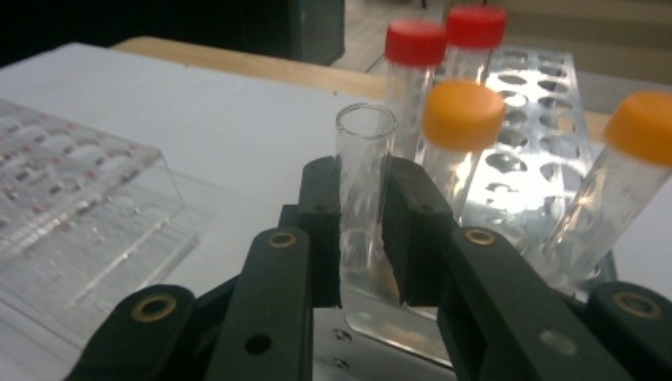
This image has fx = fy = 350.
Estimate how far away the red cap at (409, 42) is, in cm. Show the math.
True size ≈ 2.0 cm
Endpoints: (385, 42), (446, 42)
Size in pixels = 446 - 385 = 61 px
Distance = focal length * true size / size in pixels = 350 * 2.0 / 61 = 11.5 cm
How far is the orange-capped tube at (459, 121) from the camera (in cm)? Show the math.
True size ≈ 2.8 cm
Endpoints: (433, 178), (477, 85)
Size in pixels = sqrt((477 - 433)^2 + (178 - 85)^2) = 103 px
Distance = focal length * true size / size in pixels = 350 * 2.8 / 103 = 9.5 cm
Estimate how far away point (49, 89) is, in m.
0.378
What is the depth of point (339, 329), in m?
0.134
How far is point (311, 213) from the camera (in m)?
0.077
